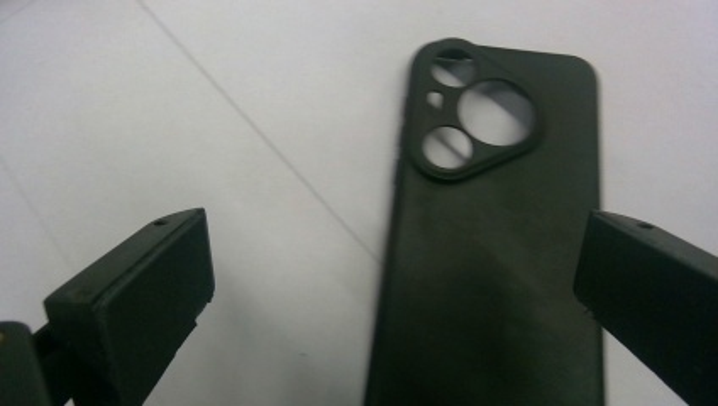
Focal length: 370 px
- nearest pick (point [370, 129], point [207, 339]): Point [207, 339]
- Distance (point [585, 49], point [370, 129]): 10cm
- dist point [288, 34] to point [452, 286]: 13cm
- estimated depth of point [573, 224]: 14cm
- range to point [288, 34]: 17cm
- farther from camera (point [452, 286] vs point [215, 38]): Point [215, 38]
